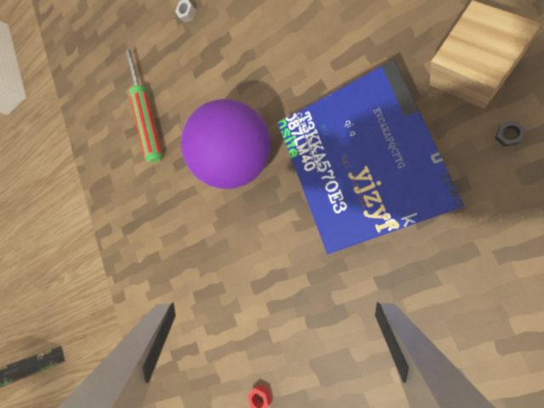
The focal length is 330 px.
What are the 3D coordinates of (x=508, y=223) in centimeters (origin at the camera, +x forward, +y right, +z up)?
(20.1, 14.5, -1.2)

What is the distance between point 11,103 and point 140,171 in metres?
2.184

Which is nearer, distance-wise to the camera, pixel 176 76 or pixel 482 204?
pixel 482 204

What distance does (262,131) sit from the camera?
0.231 metres

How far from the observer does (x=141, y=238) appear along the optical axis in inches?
12.79

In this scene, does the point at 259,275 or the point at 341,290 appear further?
the point at 259,275

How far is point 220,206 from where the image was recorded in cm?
28.8

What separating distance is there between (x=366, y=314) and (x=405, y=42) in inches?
7.62

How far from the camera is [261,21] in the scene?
0.280m

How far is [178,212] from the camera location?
30.7cm

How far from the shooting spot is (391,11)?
23.5 cm

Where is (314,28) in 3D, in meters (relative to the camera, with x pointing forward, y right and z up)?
(0.259, 0.034, 0.139)

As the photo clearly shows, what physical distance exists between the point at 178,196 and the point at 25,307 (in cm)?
207.7

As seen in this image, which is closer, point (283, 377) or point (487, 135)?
point (487, 135)

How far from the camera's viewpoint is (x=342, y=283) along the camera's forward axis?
0.241m

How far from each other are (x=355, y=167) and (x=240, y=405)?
8.40 inches

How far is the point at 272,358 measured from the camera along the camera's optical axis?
0.261m
